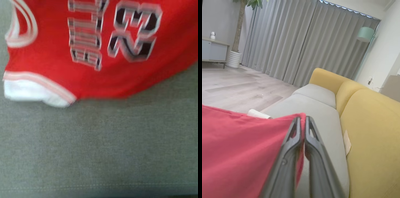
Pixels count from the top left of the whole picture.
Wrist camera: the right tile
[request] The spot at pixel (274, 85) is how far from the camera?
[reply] approx. 302.5 cm
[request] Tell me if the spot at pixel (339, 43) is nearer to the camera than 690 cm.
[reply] yes
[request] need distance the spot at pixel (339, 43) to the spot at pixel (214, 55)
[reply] approx. 273.6 cm
